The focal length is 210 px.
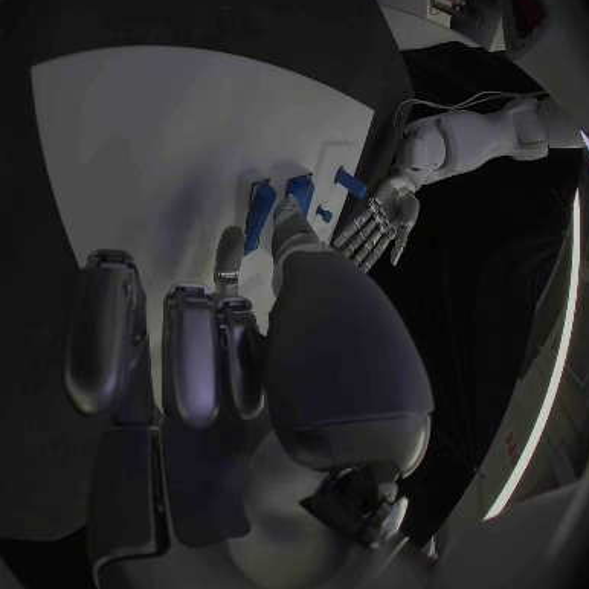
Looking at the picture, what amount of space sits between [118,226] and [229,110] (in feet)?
0.305

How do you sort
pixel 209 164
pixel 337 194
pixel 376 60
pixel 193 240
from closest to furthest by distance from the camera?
pixel 209 164, pixel 193 240, pixel 376 60, pixel 337 194

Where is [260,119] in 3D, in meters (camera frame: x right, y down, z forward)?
(-0.023, -0.107, 0.132)

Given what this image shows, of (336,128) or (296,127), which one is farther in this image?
(336,128)

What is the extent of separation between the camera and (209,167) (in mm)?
122

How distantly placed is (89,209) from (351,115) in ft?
1.010

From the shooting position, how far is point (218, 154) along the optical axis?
0.400ft

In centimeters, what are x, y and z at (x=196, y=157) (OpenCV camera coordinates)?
(-6.1, -7.0, 10.9)

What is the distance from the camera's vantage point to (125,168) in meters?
0.075

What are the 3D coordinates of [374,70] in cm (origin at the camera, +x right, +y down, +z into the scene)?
(13.5, -26.7, 23.0)

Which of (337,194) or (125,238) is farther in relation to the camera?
(337,194)

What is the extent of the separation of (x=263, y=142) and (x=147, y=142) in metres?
0.095

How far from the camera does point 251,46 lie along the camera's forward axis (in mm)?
91

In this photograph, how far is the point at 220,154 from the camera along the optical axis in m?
0.123

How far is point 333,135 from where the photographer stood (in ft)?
0.746

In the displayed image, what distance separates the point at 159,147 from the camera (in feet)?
0.279

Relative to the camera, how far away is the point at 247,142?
0.136 metres

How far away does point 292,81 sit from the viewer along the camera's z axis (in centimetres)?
13.4

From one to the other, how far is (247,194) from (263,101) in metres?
0.065

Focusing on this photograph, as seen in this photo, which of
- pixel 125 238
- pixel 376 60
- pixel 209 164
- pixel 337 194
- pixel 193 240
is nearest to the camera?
pixel 125 238

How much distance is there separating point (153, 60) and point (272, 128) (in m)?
0.106

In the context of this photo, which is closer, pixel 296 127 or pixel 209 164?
pixel 209 164

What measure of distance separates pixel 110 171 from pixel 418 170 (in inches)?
20.05
